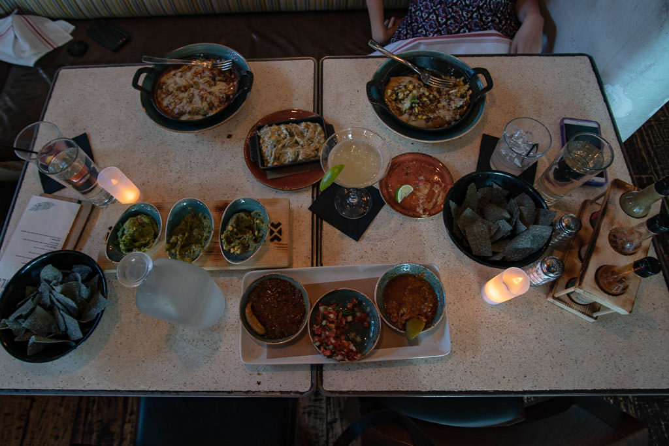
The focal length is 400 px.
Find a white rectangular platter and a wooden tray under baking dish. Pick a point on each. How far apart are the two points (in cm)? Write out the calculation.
White rectangular platter: pixel (332, 282), depth ~ 69.8 cm
Wooden tray under baking dish: pixel (213, 250), depth ~ 71.3 cm
Gap in the image plane ~ 22.1 cm
Depth gap = 71.3 - 69.8 = 1.5 cm
Straight-line distance = sqrt(gap in the image plane**2 + depth gap**2) = sqrt(22.1**2 + 1.5**2) = 22.2 cm
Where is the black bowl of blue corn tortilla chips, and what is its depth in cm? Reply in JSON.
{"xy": [498, 219], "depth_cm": 67.5}
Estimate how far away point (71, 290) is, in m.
0.645
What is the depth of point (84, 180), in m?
0.758
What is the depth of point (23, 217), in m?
0.760
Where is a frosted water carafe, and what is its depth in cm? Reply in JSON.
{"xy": [172, 289], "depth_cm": 58.1}
